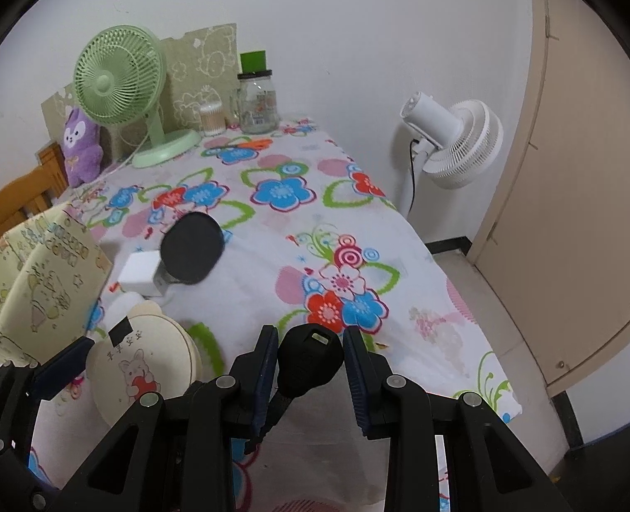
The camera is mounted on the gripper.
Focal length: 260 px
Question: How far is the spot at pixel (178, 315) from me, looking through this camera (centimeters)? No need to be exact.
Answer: About 19 centimeters.

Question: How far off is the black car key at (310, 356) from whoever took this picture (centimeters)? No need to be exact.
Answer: About 11 centimeters.

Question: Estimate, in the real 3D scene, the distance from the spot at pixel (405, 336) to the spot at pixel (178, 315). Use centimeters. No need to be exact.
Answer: About 19 centimeters.

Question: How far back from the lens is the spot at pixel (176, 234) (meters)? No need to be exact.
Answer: About 0.21 meters.

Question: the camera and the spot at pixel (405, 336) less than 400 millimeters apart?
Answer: Yes.

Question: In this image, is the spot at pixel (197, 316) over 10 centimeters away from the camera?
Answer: Yes.

